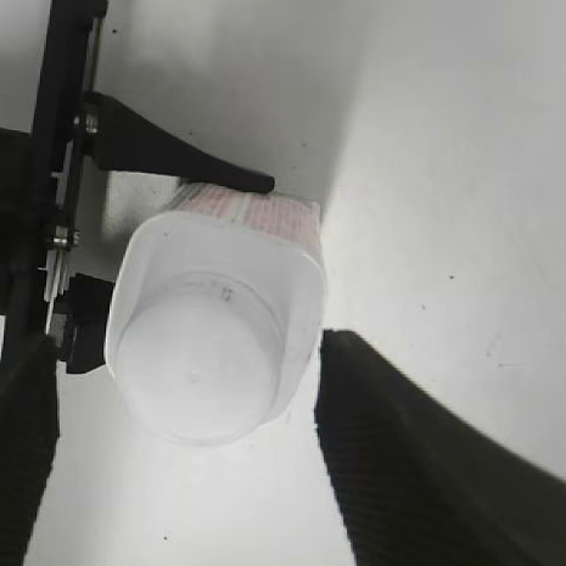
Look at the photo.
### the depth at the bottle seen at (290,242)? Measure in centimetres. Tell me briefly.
The distance between the lens and the bottle seen at (290,242) is 15.8 cm.

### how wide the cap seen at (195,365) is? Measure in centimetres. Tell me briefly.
The estimated width of the cap seen at (195,365) is 3.7 cm.

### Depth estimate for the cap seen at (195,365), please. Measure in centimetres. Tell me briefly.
The camera sees the cap seen at (195,365) at a depth of 13.5 cm.

